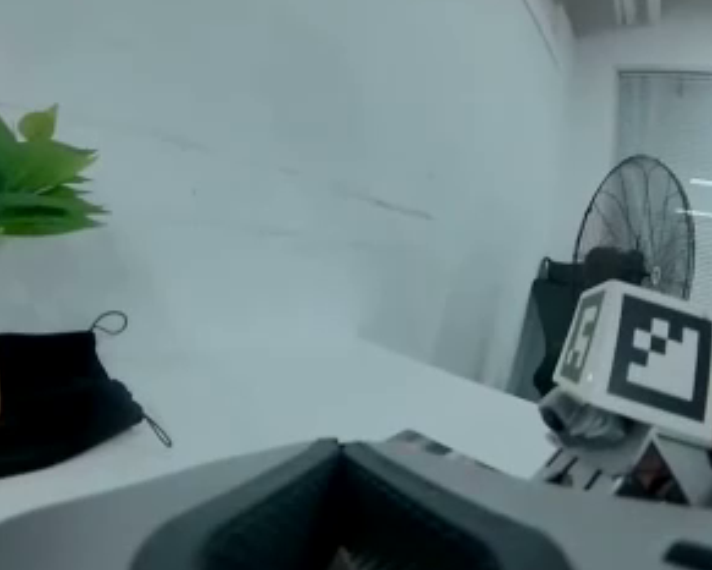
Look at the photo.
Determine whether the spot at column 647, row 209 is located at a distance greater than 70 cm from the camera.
Yep
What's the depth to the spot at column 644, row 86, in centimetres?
176.0
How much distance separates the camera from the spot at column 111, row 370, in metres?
0.425
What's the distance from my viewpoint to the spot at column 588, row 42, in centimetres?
191.8
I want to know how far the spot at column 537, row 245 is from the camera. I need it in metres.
1.840
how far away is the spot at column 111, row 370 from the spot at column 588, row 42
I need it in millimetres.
2931
